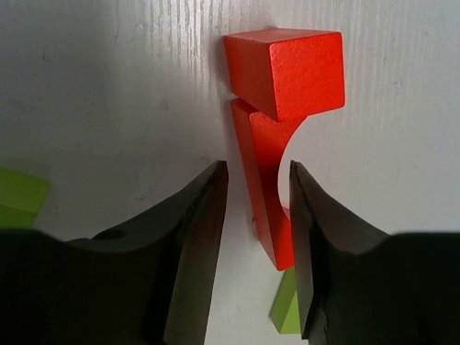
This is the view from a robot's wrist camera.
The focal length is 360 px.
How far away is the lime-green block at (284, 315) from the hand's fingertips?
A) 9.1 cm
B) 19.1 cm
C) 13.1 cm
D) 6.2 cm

A) 9.1 cm

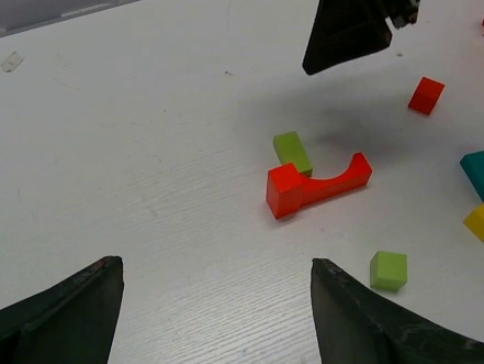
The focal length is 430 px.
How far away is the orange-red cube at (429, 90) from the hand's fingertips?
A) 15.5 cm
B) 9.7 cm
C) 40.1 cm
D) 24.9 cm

C) 40.1 cm

